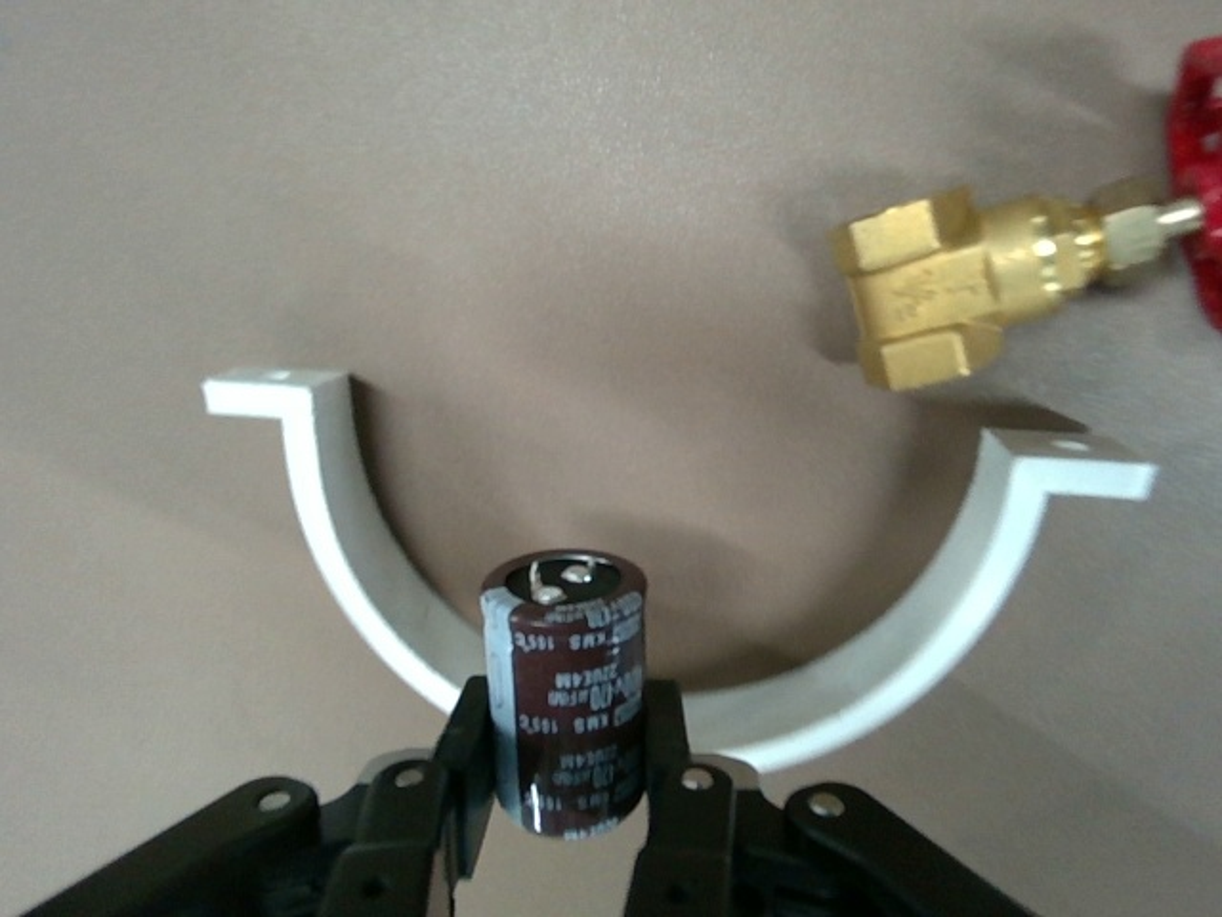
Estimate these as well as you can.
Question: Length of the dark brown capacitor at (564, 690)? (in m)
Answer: Around 0.053m

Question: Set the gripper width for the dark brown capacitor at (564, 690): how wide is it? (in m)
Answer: Around 0.028m

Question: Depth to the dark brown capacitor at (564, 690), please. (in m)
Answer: Around 0.129m

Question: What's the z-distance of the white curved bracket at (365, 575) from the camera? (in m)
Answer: Around 0.177m

